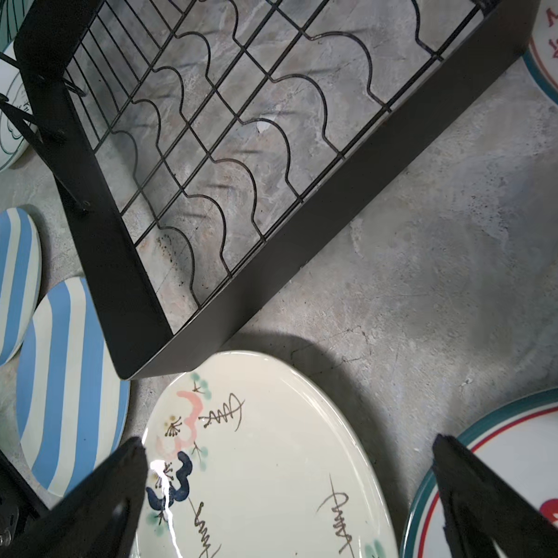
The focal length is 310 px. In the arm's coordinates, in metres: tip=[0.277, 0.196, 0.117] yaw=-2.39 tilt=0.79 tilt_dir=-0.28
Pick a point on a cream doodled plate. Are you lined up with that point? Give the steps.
Cream doodled plate: pixel (261, 483)
Going straight down, the gripper lands at: (369, 395)
Gap right in the picture: about -0.079 m
Gap up in the picture: about -0.061 m
Picture right, in the arm's axes = (cos(yaw), sin(yaw)) = (cos(-2.39), sin(-2.39)) = (-0.731, -0.683)
Picture up, in the arm's axes = (-sin(yaw), cos(yaw)) = (0.683, -0.731)
Move = gap right * picture right + gap up * picture up = -0.079 * (-0.731, -0.683) + (-0.061) * (0.683, -0.731) = (0.016, 0.099) m
Goal = tip + move = (0.277, 0.196) + (0.016, 0.099) = (0.293, 0.295) m
Length of the move = sqrt(0.016^2 + 0.099^2) = 0.100 m
Lined up (within 0.02 m)? 0.100 >= 0.02, so no
